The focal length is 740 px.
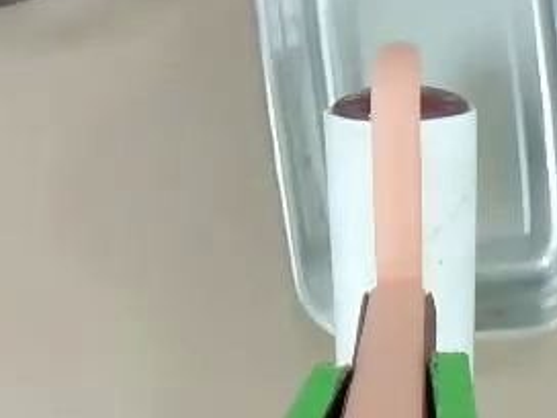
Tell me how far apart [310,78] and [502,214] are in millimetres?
112

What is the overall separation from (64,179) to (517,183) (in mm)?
257

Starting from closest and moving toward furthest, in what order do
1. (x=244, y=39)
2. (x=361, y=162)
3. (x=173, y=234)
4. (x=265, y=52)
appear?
(x=361, y=162) → (x=265, y=52) → (x=244, y=39) → (x=173, y=234)

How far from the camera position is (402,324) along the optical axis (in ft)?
0.515

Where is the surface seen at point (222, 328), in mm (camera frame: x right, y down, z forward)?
(-32, 67, 413)

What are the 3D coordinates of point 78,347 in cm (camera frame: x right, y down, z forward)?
(-12.7, 8.6, 45.5)

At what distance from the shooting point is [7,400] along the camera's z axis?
19.36 inches

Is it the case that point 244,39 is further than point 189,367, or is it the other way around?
point 189,367

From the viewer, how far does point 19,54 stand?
425 mm

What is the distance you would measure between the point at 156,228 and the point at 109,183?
38 millimetres

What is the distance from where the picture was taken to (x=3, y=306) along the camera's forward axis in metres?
0.472

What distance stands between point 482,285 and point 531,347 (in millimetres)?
47

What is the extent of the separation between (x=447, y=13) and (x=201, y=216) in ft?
0.550

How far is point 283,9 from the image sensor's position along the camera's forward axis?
1.047ft

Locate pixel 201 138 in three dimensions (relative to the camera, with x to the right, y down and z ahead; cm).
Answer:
(-4.1, -3.7, 39.2)

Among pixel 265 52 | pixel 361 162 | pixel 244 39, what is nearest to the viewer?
pixel 361 162

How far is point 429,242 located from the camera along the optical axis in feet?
0.623

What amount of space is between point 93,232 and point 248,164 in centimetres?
11.0

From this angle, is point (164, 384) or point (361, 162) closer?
point (361, 162)

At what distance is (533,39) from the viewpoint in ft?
1.051

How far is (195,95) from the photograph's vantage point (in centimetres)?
38.8

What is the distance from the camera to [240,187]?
0.390m

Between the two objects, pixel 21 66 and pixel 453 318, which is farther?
pixel 21 66
